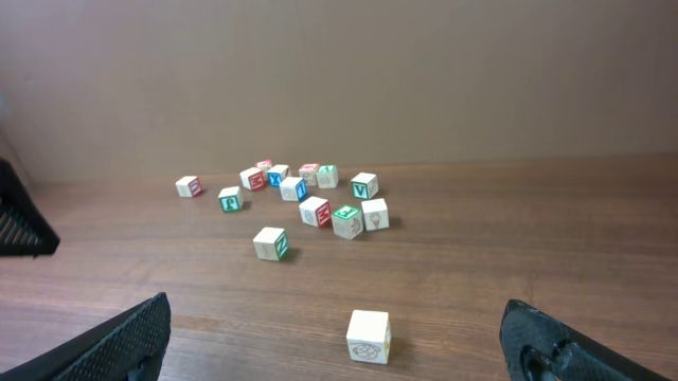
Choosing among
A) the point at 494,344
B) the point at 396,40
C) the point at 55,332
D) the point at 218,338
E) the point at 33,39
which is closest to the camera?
the point at 494,344

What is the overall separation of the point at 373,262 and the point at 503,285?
0.134 m

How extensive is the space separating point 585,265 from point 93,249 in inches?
25.55

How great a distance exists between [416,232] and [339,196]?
160mm

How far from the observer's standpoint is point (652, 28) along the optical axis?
1.455 feet

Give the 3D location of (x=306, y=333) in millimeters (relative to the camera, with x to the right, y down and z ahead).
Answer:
(-27, 134, 317)

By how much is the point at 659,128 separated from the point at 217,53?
70.8 centimetres

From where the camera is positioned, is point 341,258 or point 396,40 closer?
point 341,258

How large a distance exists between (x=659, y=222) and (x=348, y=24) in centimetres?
47.3

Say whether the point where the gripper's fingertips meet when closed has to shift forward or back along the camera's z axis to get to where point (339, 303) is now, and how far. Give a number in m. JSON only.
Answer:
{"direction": "forward", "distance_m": 0.249}

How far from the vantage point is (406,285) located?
35.0cm

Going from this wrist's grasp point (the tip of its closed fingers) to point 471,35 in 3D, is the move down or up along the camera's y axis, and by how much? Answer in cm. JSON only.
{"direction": "up", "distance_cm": 26.0}

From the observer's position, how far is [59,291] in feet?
1.443

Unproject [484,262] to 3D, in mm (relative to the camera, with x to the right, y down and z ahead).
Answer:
(157, 77, 360)

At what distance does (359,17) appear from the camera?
52.5 cm

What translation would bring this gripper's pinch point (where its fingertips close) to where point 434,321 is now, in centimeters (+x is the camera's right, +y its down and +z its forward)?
(8.9, 8.3, 21.1)

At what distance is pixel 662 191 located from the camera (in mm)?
420

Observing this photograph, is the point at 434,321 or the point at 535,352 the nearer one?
the point at 535,352

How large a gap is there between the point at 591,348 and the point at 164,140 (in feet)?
2.616

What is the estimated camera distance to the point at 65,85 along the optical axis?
726 millimetres

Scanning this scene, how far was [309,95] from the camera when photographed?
0.606 metres

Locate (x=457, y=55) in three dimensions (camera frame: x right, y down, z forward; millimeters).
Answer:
(184, -203, 517)

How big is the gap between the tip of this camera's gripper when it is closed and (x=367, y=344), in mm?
194

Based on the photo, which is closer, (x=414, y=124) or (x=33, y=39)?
(x=414, y=124)

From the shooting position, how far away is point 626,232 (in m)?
0.365

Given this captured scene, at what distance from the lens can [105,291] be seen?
16.79 inches

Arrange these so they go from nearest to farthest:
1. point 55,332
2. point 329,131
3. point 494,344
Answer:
1. point 494,344
2. point 55,332
3. point 329,131
